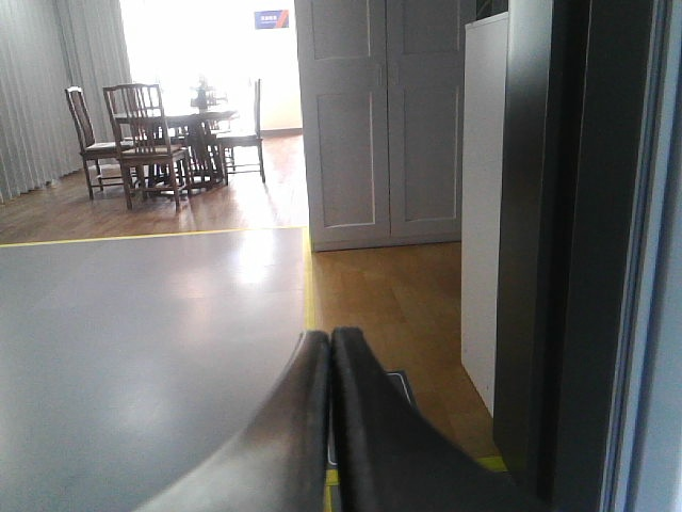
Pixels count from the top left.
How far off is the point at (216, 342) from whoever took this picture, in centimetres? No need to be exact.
219 centimetres
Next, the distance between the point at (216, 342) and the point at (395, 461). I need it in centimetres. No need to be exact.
221 centimetres
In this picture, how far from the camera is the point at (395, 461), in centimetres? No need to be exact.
7 centimetres
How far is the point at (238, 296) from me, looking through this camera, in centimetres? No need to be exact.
265 centimetres
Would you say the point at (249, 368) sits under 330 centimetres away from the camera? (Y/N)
Y
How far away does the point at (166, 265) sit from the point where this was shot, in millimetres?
3172 millimetres
